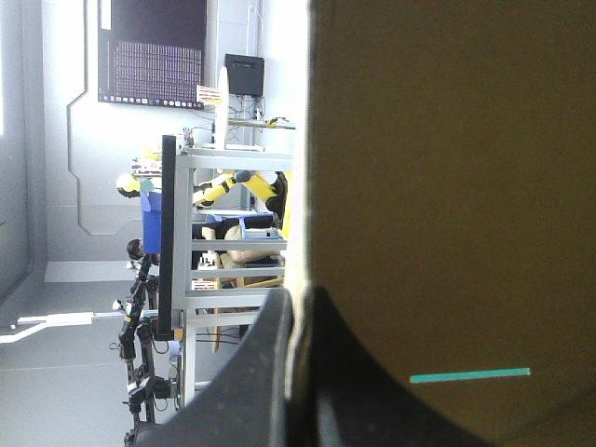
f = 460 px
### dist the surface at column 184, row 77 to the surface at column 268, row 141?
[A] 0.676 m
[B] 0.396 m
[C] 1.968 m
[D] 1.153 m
[D]

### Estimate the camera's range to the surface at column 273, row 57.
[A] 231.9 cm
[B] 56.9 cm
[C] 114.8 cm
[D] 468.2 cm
[D]

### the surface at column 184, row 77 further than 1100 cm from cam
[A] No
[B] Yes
[A]

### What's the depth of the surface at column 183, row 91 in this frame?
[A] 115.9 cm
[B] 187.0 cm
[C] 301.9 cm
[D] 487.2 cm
[D]

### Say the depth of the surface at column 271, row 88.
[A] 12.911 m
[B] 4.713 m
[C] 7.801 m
[B]

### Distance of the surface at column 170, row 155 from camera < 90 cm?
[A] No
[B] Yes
[A]

